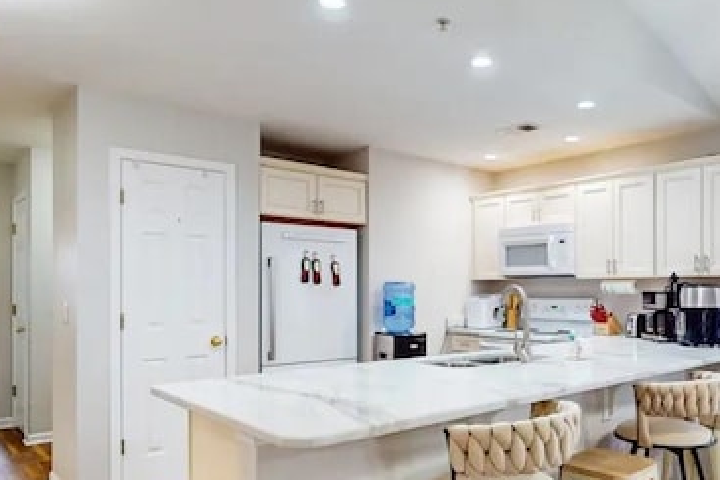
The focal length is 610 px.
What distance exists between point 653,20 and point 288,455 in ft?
9.77

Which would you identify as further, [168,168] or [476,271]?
[476,271]

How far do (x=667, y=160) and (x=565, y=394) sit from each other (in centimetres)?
301

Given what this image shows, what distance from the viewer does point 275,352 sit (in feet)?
14.5

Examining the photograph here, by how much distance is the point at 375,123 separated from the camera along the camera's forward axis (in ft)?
14.3

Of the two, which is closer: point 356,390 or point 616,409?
point 356,390

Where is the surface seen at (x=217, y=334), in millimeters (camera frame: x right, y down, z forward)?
(-927, 636, 4085)

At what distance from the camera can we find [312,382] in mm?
2305

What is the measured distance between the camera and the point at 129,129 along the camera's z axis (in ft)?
12.7

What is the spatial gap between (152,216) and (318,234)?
51.0 inches

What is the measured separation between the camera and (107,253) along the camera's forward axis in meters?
3.71

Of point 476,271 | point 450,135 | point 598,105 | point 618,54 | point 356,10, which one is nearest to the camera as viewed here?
point 356,10

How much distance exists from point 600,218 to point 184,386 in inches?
138

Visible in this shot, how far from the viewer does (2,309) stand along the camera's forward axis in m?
5.93

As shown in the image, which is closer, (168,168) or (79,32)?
(79,32)

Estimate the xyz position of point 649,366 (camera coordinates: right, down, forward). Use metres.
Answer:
(1.40, 0.61, 2.76)

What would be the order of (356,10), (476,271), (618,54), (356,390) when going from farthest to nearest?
1. (476,271)
2. (618,54)
3. (356,10)
4. (356,390)

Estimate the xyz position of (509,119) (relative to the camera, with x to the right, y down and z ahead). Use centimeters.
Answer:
(104, -82, 417)

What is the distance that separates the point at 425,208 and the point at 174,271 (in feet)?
7.61

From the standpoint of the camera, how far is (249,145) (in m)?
4.33

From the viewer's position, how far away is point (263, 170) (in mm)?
4474

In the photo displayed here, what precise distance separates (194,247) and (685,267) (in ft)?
10.9

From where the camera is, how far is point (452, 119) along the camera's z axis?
4.20 metres
